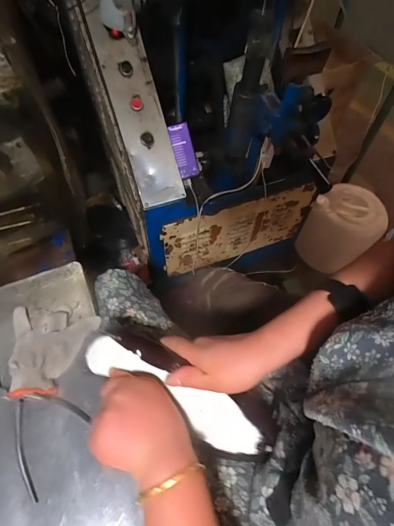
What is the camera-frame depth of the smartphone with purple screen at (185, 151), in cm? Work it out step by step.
Edges: (176, 124), (191, 178)
True size parallel to the image plane: about 16.5 cm
Size in the image = sqrt((191 - 176)^2 + (178 - 124)^2) = 56 px
Focal length: about 310 px
Distance from the camera = focal length * true size / size in the image = 310 * 16.5 / 56 = 91.3 cm
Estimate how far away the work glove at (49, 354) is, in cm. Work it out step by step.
Edges: (13, 324), (100, 324)
True size parallel to the image plane: about 13.8 cm
Size in the image = 100 - 13 = 87 px
Distance from the camera = focal length * true size / size in the image = 310 * 13.8 / 87 = 49.2 cm
